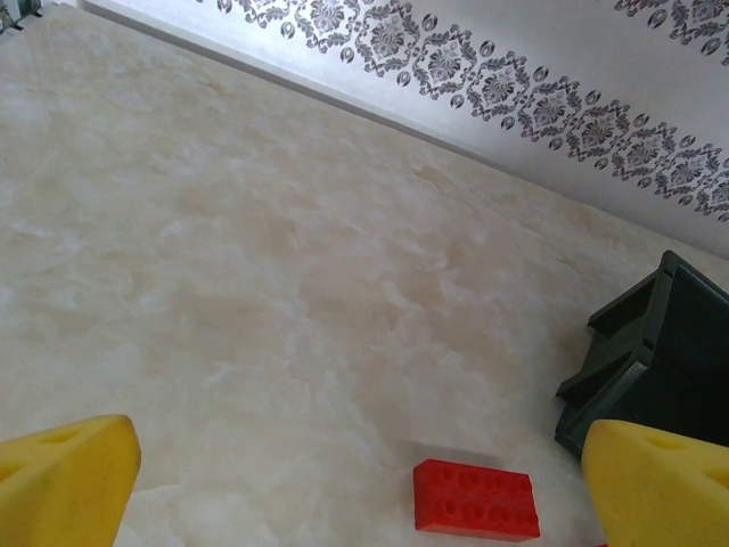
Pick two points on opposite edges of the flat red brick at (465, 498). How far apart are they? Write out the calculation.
Physical size ≈ 6.5 cm
Opposite edges: (414, 493), (534, 506)
Size in the image = √((534 - 414)² + (506 - 493)²) = 121 px
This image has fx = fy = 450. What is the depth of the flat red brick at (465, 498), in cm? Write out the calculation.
Depth = focal length × physical size / size in the image = 450 × 6.5 / 121 = 24.2 cm
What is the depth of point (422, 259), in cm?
35.8
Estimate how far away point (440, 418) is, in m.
0.28
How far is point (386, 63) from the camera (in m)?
0.43
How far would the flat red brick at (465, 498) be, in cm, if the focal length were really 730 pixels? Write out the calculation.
Depth = focal length × physical size / size in the image = 730 × 6.5 / 121 = 39.2 cm
